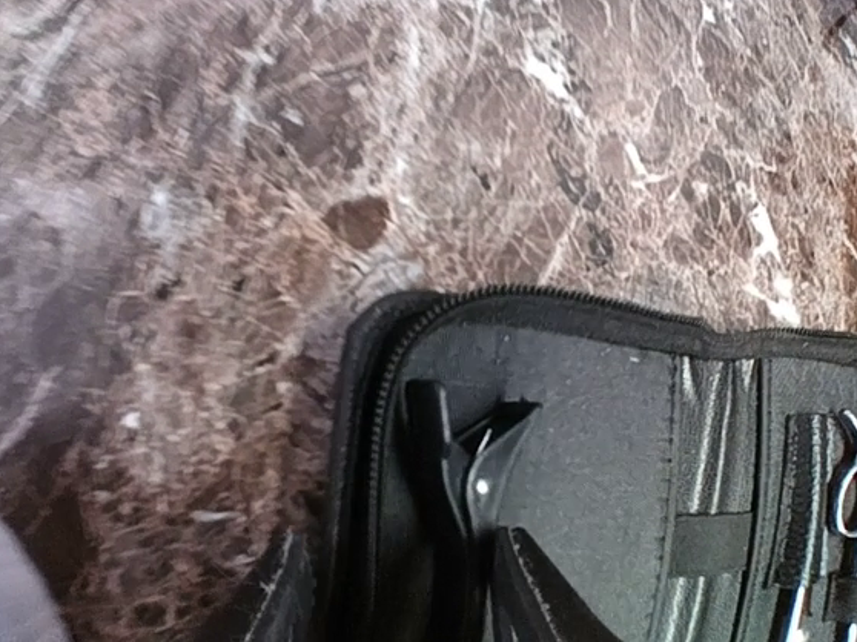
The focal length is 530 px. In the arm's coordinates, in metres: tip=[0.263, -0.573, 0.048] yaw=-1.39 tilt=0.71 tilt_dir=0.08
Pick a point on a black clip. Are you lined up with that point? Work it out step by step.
Black clip: at (466, 469)
Spot straight below the gripper: (396, 541)
Offset right in the image ~ 0.014 m
Offset up in the image ~ 0.016 m
Image right, in the arm's axes = (cos(yaw), sin(yaw)) = (cos(-1.39), sin(-1.39)) = (0.180, -0.984)
Image up, in the arm's axes = (-sin(yaw), cos(yaw)) = (0.984, 0.180)
Move = offset right * image right + offset up * image up = 0.014 * (0.180, -0.984) + 0.016 * (0.984, 0.180) = (0.018, -0.011) m
Goal = tip + move = (0.263, -0.573) + (0.018, -0.011) = (0.281, -0.584) m
Length of the move = sqrt(0.018**2 + (-0.011)**2) = 0.021 m
Lined up (within 0.02 m)? 0.021 >= 0.02, so no
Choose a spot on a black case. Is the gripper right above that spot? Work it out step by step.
Black case: at (650, 484)
Spot straight below the gripper: (396, 541)
Offset right in the image ~ 0.065 m
Offset up in the image ~ 0.006 m
Image right, in the arm's axes = (cos(yaw), sin(yaw)) = (cos(-1.39), sin(-1.39)) = (0.180, -0.984)
Image up, in the arm's axes = (-sin(yaw), cos(yaw)) = (0.984, 0.180)
Move = offset right * image right + offset up * image up = 0.065 * (0.180, -0.984) + 0.006 * (0.984, 0.180) = (0.018, -0.063) m
Goal = tip + move = (0.263, -0.573) + (0.018, -0.063) = (0.281, -0.636) m
Length of the move = sqrt(0.018**2 + (-0.063)**2) = 0.066 m
Lined up (within 0.02 m)? 0.066 >= 0.02, so no
